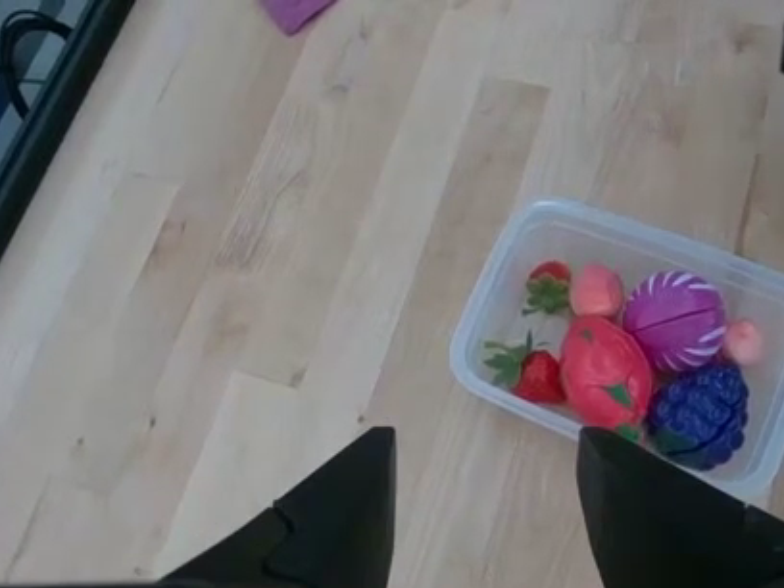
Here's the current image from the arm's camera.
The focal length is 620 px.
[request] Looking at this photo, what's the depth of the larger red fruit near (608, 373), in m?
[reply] The depth is 0.318 m.
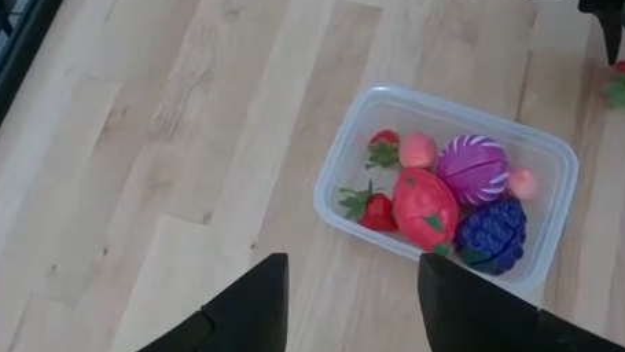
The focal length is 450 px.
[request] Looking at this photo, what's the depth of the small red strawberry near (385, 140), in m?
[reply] The depth is 0.378 m.
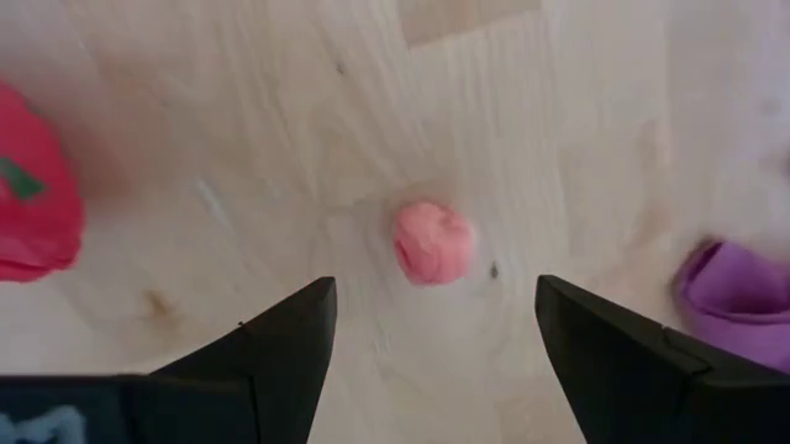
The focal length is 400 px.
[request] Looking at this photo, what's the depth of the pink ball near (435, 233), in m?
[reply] The depth is 0.137 m.
